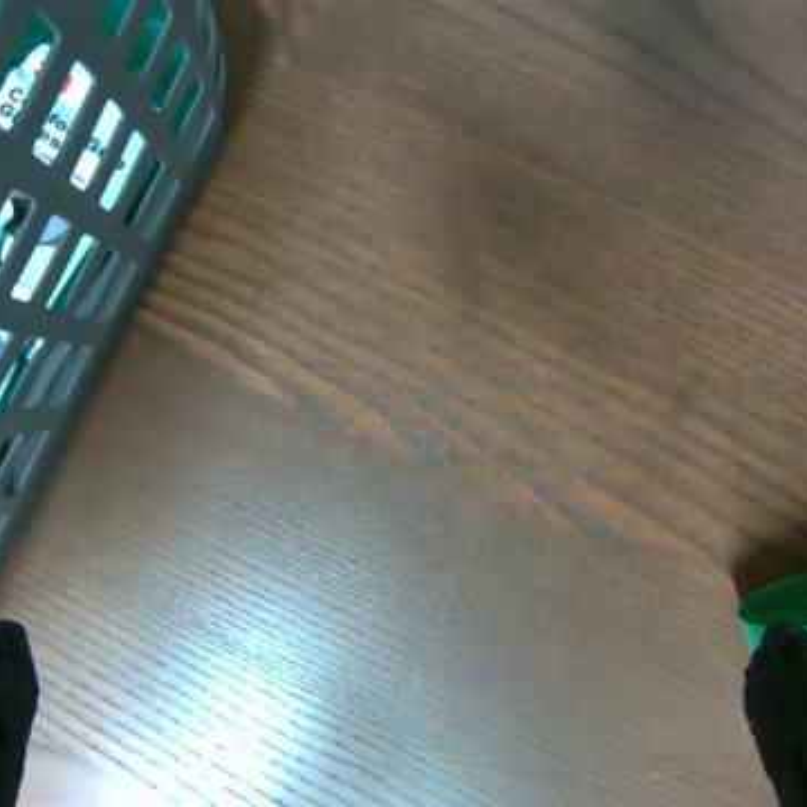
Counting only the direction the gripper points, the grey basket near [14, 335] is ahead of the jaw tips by 14.3 centimetres.
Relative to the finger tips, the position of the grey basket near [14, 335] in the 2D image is higher.
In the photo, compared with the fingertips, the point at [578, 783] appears lower.
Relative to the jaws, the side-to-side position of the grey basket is 11.9 centimetres left.
